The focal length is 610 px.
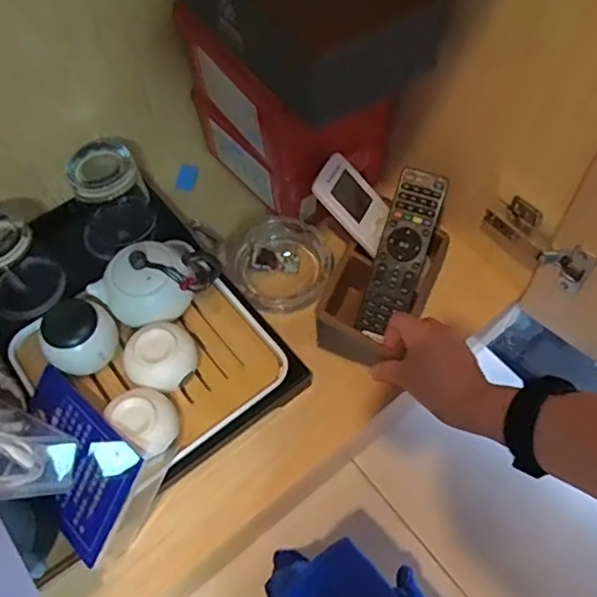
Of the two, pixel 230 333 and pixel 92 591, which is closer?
pixel 92 591

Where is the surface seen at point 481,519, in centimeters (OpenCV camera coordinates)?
(17.9, 21.6, 59.4)

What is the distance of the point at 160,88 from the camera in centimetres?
68.6

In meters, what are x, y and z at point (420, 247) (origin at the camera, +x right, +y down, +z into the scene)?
(0.114, -0.048, 0.566)

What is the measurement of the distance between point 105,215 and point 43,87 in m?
0.14

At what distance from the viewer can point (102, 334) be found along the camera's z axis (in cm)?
54.1

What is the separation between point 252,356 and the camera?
568 mm

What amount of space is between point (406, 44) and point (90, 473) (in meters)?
0.47

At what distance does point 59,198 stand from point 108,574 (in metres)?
0.39

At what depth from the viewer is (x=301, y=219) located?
2.159 ft

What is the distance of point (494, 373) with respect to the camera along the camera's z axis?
675 mm

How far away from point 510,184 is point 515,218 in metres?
0.03

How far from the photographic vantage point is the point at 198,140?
0.74 m

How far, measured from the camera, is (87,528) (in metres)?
0.48

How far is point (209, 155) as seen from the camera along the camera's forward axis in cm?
75.3

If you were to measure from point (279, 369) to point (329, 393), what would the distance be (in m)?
0.06

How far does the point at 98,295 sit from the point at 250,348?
5.86 inches

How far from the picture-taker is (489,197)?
0.58 meters

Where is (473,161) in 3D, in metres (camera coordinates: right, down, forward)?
(0.166, -0.130, 0.573)

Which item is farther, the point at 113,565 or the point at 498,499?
the point at 498,499

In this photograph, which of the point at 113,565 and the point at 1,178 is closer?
the point at 113,565
